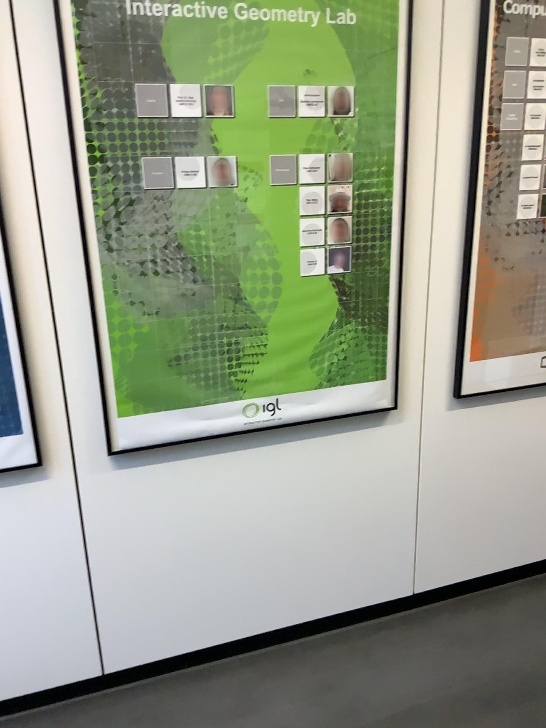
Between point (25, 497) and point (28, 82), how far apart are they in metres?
1.08

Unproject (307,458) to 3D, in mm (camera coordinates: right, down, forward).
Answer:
(114, 328, 1948)

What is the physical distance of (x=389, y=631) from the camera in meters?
2.16

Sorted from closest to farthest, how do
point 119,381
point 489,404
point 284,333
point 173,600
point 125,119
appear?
1. point 125,119
2. point 119,381
3. point 284,333
4. point 173,600
5. point 489,404

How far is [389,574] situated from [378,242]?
121 centimetres

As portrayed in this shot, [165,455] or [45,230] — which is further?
[165,455]

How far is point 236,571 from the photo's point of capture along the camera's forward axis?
1.99m

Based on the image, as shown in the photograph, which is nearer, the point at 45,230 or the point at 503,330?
the point at 45,230

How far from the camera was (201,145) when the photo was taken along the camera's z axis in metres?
1.55

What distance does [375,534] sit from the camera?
2.12 m

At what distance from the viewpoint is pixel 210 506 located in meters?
1.89

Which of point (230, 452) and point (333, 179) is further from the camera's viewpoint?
point (230, 452)

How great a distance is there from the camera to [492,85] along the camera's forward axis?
1778 millimetres

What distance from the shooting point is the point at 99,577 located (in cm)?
183

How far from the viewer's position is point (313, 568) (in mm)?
2084

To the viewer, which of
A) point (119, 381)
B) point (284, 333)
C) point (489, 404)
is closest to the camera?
point (119, 381)

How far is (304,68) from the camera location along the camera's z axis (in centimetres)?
158

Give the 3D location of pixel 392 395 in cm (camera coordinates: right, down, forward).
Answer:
(39, 13, 197)

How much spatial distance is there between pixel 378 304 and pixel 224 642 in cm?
125

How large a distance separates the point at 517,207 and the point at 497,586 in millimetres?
1450

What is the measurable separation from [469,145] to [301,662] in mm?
1755

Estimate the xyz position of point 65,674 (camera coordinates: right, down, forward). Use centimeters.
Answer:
(-64, 99, 188)

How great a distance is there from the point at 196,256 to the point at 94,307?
0.99 ft
